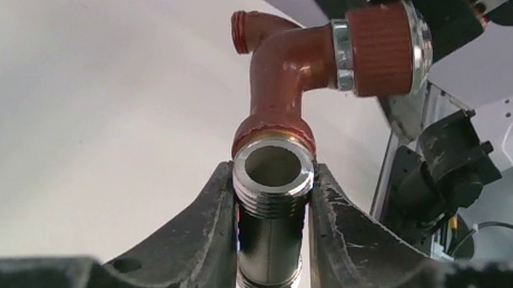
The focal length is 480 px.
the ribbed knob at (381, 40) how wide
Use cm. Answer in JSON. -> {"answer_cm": 2.2}
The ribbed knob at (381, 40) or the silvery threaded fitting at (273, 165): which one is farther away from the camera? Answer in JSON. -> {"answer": "ribbed knob"}
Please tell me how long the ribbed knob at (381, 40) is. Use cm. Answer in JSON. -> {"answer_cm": 3.4}
